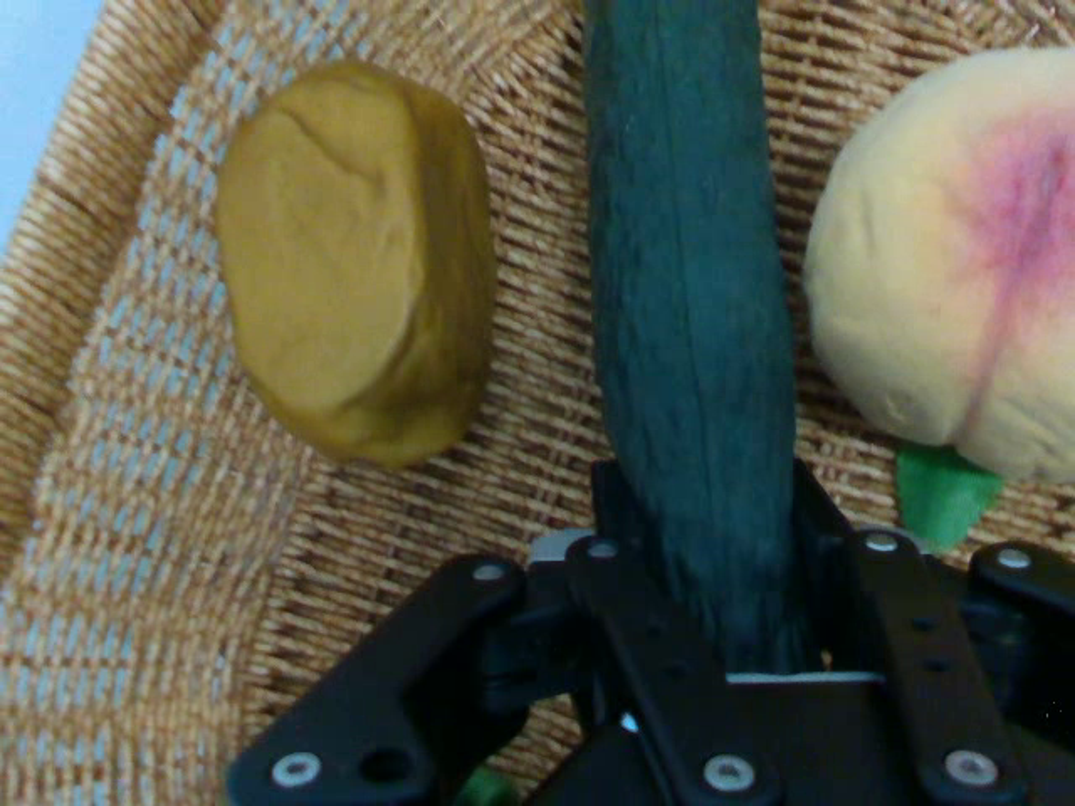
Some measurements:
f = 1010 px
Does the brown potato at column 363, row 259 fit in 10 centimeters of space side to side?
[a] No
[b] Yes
b

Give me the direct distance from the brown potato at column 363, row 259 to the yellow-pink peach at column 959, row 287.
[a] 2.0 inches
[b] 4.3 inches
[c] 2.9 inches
b

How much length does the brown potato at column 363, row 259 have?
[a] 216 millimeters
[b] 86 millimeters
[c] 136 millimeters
b

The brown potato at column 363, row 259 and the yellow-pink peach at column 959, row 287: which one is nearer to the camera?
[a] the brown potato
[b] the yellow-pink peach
b

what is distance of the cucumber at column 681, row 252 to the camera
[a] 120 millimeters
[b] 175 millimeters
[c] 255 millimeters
b

